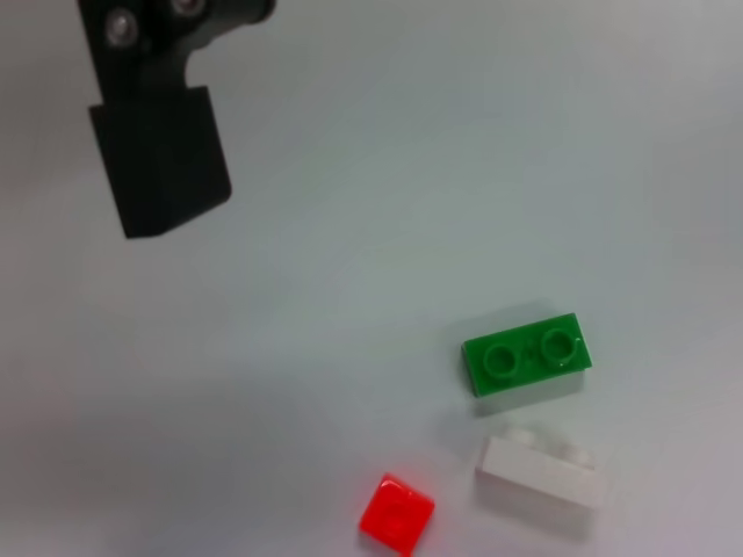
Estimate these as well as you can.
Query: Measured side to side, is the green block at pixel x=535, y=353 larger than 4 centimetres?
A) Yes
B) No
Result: B
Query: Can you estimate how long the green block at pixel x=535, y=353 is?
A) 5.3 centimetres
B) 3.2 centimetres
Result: B
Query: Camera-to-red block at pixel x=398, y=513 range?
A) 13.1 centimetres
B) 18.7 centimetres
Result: B
